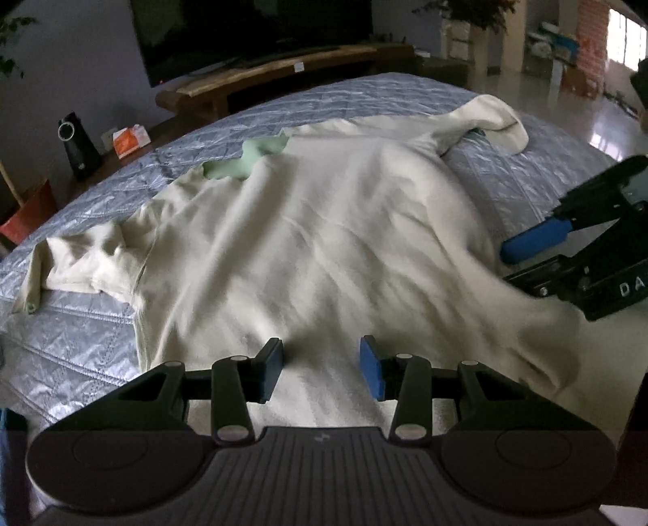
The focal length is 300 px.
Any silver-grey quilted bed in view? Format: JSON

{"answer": true}

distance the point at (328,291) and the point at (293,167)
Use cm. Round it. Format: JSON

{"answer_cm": 15}

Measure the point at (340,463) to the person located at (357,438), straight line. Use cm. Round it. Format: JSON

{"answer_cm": null}

